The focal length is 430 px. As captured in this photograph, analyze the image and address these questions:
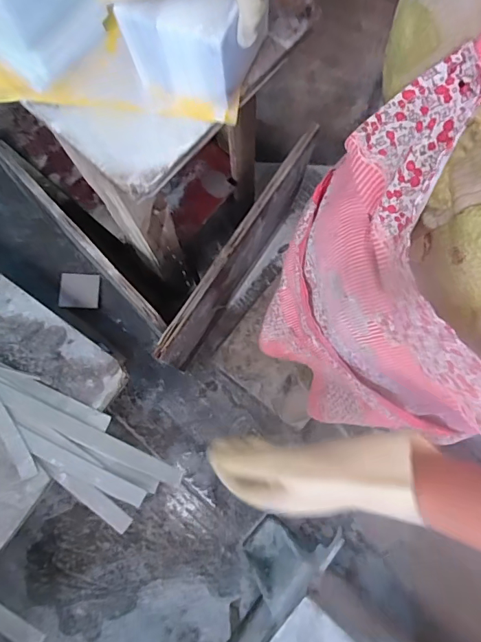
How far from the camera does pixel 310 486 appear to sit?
34.2cm

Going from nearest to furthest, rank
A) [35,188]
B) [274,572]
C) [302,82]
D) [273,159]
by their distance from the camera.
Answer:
[35,188] < [302,82] < [274,572] < [273,159]

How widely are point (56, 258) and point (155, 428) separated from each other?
570mm

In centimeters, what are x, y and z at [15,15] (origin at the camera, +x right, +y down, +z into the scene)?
(-20.4, -27.7, 39.0)

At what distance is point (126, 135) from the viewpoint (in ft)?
1.494

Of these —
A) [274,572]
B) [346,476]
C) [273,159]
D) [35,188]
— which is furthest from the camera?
[273,159]

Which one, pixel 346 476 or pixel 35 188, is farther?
pixel 35 188

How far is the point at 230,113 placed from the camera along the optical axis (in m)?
0.457

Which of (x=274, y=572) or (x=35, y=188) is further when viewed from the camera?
(x=274, y=572)

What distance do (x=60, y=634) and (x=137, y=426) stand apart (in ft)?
1.756

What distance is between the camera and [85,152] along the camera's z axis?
0.450 m

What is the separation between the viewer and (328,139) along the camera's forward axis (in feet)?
3.769

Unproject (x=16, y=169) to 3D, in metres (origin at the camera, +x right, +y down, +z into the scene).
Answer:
(-0.426, -0.289, 0.820)

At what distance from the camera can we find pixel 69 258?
1.245 m

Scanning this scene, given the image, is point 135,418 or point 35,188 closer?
point 35,188

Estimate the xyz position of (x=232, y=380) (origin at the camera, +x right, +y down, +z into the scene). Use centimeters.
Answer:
(-2.2, 16.3, 117.7)

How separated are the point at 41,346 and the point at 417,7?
3.075 ft

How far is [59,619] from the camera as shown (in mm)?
1081

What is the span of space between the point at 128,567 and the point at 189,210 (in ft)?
2.984

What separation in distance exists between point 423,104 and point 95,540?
123.3cm

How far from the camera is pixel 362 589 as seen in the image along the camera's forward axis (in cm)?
107.3

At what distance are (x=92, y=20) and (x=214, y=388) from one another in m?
0.883

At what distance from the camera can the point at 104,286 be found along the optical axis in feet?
4.005
